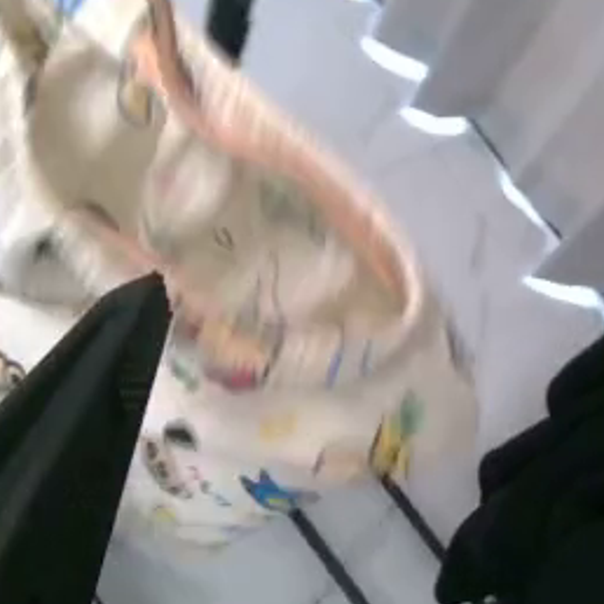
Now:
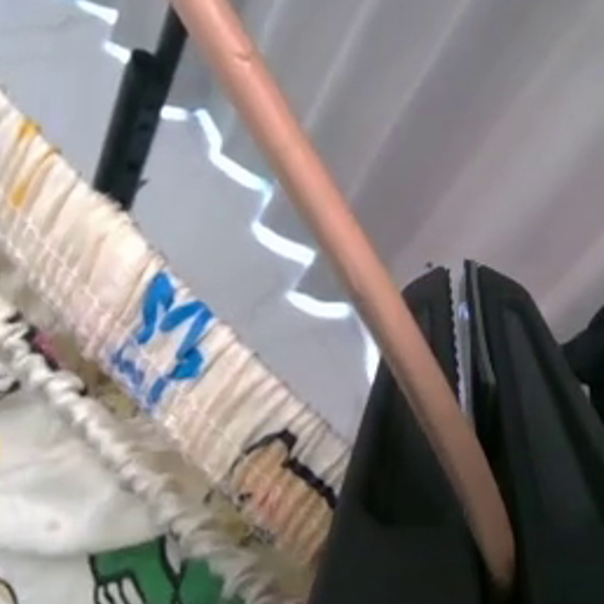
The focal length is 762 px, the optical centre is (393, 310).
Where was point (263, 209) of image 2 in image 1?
[375, 23]
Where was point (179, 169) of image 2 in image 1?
out of view
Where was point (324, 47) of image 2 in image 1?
out of view
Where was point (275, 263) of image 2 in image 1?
[392, 79]
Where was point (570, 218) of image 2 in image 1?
out of view
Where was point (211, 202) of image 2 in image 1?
[322, 19]
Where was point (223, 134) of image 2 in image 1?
out of view
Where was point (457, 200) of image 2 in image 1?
out of view
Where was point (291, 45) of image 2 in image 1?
out of view
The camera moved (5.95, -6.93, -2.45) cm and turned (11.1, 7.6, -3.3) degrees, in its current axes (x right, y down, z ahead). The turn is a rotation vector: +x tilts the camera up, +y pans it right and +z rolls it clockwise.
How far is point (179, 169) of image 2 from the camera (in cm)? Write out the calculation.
Same point in image 1: out of view, so can't triangulate
Depth: about 161.9 cm
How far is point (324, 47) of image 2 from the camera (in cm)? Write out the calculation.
Same point in image 1: out of view, so can't triangulate
Depth: about 143.9 cm
